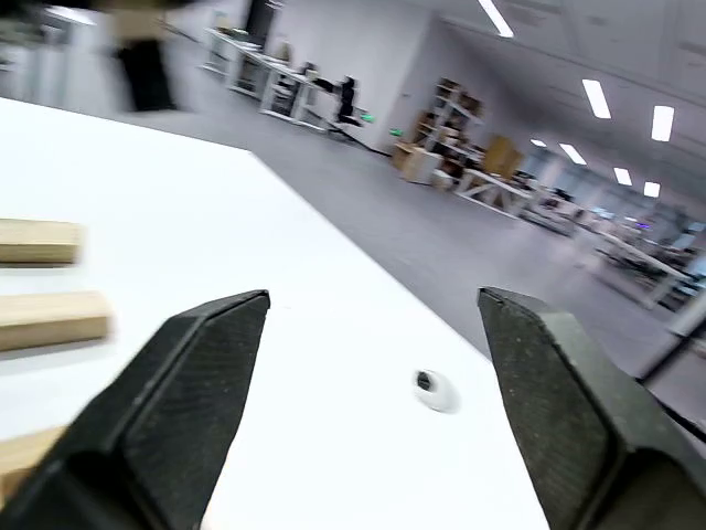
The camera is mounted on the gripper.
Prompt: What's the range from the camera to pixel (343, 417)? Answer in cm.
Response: Pixel (343, 417) sits about 30 cm away.

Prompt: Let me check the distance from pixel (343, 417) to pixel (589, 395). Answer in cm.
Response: Approximately 27 cm.

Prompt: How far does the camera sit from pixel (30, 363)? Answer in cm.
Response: Depth: 22 cm.

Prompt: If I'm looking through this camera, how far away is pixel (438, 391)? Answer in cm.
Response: 38 cm from the camera.

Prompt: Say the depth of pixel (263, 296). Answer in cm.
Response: It's 10 cm away.

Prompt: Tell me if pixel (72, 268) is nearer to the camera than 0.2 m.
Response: No

